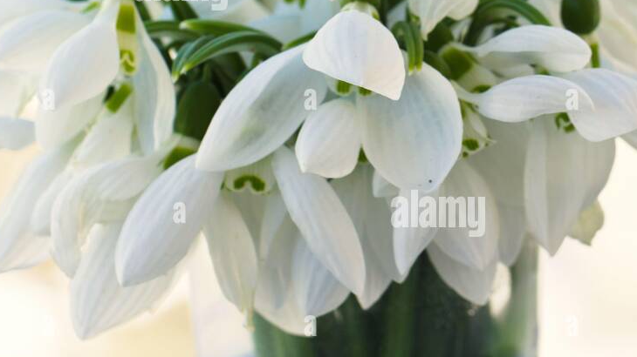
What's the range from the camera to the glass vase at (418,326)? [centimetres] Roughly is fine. 25
